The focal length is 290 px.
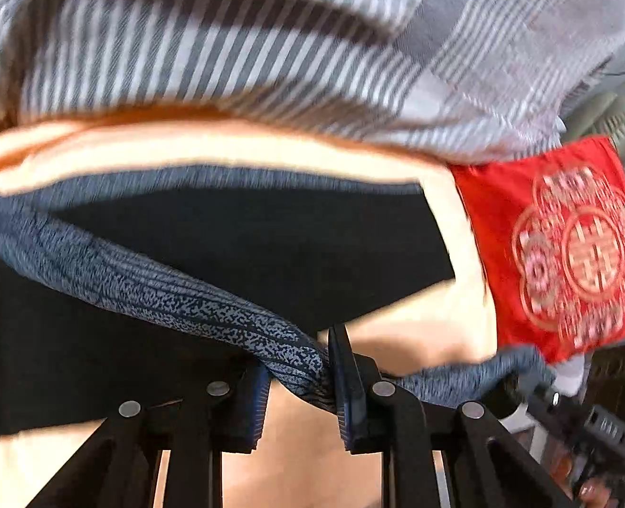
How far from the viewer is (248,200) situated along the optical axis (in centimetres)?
23.7

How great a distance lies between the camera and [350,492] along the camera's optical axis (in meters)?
0.21

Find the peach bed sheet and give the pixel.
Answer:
[38,479]

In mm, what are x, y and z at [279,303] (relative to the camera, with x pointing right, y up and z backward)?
(-26, -39, -229)

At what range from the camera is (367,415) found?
71 millimetres

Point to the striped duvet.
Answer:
[213, 51]

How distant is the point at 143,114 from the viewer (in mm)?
205

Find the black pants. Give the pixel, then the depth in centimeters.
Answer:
(213, 241), 21.5 centimeters

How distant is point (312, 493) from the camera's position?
196mm

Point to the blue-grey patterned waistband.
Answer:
(166, 286)

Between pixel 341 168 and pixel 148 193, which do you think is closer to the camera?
pixel 148 193

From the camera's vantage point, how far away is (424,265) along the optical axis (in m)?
0.34

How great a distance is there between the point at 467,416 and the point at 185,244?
203 millimetres

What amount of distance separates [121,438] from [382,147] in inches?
14.78

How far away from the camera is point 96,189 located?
17.8cm

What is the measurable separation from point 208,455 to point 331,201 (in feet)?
0.82

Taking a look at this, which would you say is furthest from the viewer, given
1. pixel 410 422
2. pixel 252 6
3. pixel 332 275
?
pixel 332 275

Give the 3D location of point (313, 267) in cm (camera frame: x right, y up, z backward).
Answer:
(0.1, -1.2, -25.2)

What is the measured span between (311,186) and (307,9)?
6.46 inches

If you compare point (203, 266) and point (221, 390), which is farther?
point (203, 266)

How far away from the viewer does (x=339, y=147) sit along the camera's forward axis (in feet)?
1.01

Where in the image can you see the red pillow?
(574, 246)
